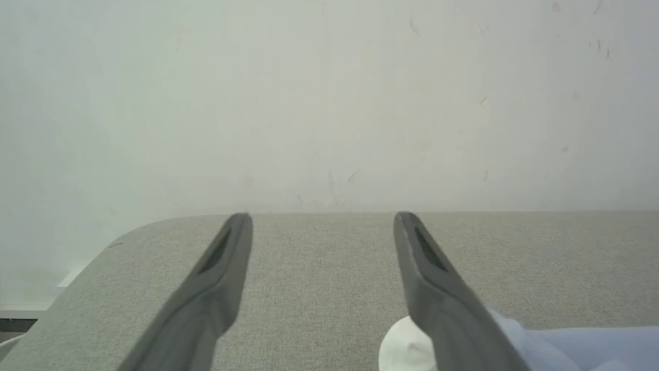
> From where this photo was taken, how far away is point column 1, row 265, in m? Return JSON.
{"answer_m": 0.737}
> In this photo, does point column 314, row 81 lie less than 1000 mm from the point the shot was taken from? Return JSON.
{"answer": true}
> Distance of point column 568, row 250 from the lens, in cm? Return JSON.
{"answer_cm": 36.8}
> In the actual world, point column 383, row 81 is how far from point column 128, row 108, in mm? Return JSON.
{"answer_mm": 408}
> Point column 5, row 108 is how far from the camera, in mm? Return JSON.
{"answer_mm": 568}
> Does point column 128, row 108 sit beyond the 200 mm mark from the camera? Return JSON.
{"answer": true}
